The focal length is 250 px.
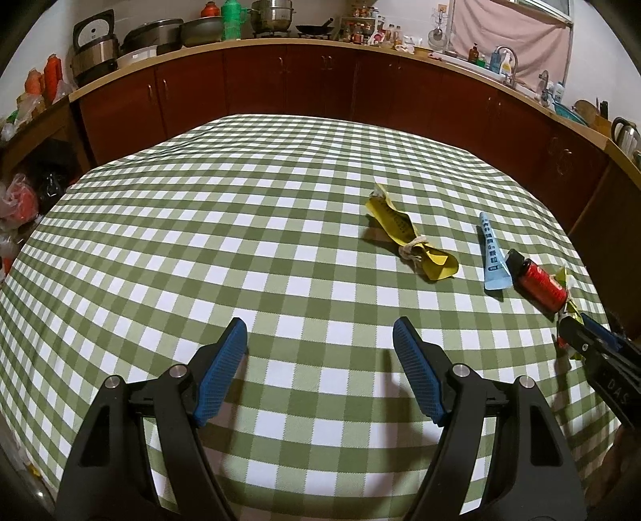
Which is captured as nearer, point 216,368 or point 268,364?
point 216,368

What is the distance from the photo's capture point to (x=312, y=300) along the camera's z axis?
15.1 centimetres

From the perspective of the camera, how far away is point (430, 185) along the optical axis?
0.818 feet

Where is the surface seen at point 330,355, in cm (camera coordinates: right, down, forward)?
(0.5, 5.3, 12.8)

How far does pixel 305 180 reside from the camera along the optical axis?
0.783 feet

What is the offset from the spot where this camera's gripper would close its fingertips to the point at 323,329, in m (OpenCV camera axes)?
(0.001, 0.006, 0.008)

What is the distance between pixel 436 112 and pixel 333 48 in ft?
2.69

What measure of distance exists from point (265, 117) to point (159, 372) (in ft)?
1.55

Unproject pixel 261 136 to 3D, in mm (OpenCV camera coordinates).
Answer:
(-96, -196, 350)

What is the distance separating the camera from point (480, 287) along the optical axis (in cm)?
16.1

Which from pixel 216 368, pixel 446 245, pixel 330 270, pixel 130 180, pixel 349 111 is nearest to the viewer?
pixel 216 368

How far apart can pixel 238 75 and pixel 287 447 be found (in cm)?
135.6

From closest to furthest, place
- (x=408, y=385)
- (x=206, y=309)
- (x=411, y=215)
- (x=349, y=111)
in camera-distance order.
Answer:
(x=408, y=385)
(x=206, y=309)
(x=411, y=215)
(x=349, y=111)

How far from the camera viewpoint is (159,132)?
32.05 inches

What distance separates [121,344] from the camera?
4.57 inches

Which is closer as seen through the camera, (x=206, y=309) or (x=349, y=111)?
(x=206, y=309)

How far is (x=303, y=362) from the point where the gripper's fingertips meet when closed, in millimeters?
23

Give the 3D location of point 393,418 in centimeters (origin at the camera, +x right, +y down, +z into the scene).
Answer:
(3.7, 8.2, 10.5)

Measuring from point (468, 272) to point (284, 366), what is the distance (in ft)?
0.50

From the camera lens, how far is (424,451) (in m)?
0.09

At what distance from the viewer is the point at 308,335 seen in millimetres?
136

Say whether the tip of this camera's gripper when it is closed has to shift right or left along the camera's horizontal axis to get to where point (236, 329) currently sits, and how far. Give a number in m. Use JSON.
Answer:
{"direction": "left", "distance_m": 0.039}

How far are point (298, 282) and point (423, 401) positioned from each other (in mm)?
106

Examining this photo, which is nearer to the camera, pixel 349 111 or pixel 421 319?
pixel 421 319

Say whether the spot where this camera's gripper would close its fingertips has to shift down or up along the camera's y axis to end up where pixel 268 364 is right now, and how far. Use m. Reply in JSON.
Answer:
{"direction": "down", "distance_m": 0.022}

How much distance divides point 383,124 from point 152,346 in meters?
1.98

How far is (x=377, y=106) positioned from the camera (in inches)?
62.46
